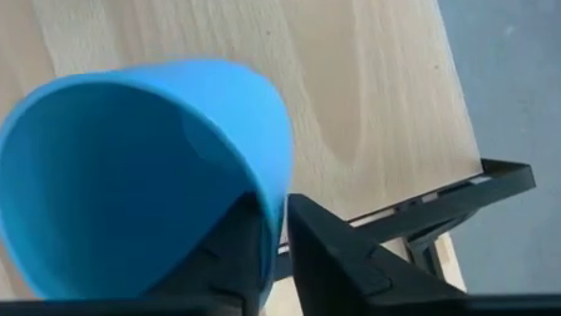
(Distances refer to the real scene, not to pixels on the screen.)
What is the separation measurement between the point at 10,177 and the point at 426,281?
0.313ft

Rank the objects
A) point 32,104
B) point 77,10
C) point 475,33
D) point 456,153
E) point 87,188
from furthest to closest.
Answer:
point 475,33 > point 456,153 > point 77,10 > point 87,188 > point 32,104

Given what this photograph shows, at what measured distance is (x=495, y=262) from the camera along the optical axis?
133.2cm

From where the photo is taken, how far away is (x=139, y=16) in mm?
190

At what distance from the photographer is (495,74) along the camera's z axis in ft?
4.212

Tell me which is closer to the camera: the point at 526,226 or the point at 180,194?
the point at 180,194

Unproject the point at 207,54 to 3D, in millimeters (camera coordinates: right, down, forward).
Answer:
(-36, -51, 198)

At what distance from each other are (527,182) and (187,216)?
158 mm

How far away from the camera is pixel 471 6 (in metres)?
1.251

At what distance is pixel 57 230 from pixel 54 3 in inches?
4.99

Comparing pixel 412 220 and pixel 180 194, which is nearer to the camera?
pixel 180 194

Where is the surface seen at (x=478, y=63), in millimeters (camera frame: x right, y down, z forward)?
(592, -286, 1270)

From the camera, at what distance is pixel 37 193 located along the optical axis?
0.105 meters

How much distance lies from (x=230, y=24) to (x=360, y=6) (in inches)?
2.66

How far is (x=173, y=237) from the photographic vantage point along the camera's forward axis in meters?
0.135

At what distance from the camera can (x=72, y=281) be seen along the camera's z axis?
0.347ft

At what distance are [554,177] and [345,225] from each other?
1.514 m

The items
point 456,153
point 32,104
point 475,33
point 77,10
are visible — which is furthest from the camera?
point 475,33

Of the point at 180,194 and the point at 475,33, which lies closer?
the point at 180,194

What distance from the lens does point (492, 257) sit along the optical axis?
4.361 ft

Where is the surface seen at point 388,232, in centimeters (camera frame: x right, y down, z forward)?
(4.7, 3.3, 18.7)

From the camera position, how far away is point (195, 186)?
151 millimetres

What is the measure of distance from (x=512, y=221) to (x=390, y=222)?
4.378 ft
